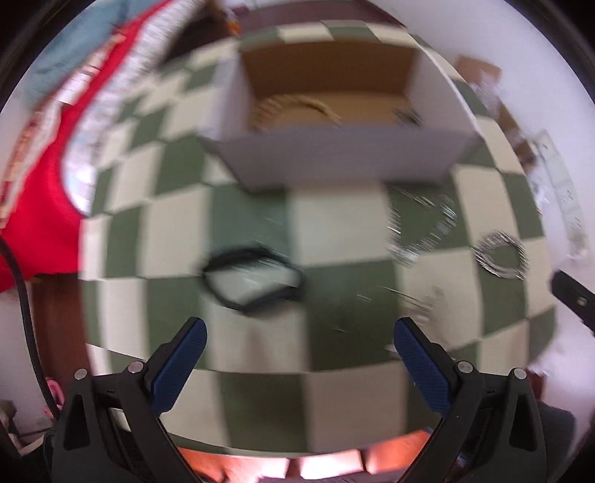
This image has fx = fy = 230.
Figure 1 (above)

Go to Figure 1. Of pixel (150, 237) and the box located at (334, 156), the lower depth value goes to the box located at (334, 156).
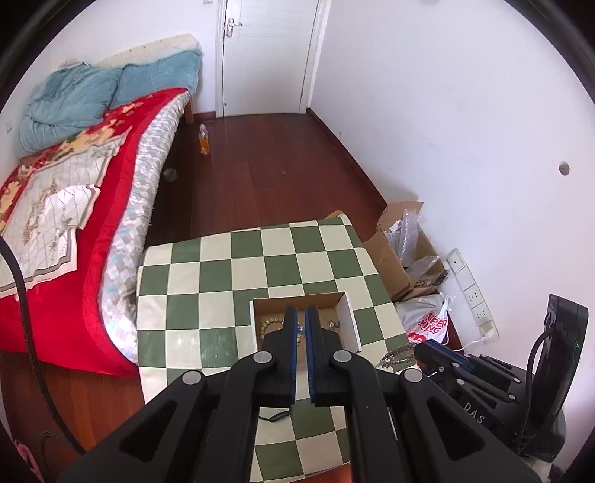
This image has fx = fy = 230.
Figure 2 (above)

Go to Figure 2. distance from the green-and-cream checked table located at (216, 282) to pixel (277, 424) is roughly 31 centimeters
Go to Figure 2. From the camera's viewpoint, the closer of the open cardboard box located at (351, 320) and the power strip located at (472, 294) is the open cardboard box.
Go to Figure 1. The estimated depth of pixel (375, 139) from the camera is 12 centimeters.
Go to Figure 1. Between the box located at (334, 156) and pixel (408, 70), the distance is 15 centimeters.
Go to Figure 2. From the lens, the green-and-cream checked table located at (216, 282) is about 46 centimeters away.
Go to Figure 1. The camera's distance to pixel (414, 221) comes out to 16 centimeters.
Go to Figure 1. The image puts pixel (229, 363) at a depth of 16 centimeters.
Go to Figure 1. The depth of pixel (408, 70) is 15 centimeters.
